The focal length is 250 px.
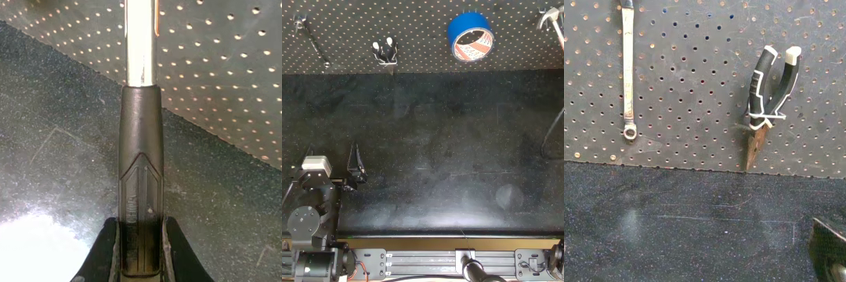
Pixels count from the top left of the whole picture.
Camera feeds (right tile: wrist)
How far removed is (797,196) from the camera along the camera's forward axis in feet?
1.178

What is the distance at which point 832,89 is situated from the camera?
345 mm

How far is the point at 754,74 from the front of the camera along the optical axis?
288 millimetres

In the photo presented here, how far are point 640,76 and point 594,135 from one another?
0.107m

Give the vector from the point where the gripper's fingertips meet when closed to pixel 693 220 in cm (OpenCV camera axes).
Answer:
(-0.4, 5.7, 20.0)

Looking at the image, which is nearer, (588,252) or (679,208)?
(588,252)

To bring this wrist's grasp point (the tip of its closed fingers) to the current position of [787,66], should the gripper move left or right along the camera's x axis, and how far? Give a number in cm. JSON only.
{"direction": "right", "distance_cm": 10.3}

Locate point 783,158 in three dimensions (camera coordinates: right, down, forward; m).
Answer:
(0.114, 0.025, 0.384)

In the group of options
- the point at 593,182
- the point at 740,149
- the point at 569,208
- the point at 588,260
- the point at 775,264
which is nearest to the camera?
the point at 588,260

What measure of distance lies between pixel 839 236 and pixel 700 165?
0.300 meters

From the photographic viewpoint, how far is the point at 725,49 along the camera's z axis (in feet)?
1.018

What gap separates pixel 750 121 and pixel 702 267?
0.175 meters

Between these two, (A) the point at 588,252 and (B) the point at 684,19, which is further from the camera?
(B) the point at 684,19

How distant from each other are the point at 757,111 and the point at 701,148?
98 millimetres

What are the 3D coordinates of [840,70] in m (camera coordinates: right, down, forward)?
(0.169, -0.089, 0.335)

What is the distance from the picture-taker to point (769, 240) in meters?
0.286

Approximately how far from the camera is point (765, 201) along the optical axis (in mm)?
342

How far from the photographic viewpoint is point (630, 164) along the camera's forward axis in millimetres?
367

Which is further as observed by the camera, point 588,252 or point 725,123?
point 725,123

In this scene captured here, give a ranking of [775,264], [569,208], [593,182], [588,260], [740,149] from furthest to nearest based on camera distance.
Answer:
[740,149] → [593,182] → [569,208] → [775,264] → [588,260]

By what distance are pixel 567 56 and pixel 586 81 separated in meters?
0.037

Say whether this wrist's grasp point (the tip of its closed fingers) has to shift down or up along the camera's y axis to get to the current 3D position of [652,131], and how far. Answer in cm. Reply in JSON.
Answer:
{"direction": "up", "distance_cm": 5.0}

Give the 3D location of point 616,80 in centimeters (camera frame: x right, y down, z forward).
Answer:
(-11.3, -7.6, 31.3)

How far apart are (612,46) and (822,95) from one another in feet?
0.900

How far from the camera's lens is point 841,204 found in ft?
1.172

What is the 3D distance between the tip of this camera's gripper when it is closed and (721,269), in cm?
17.8

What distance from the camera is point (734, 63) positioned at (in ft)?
1.045
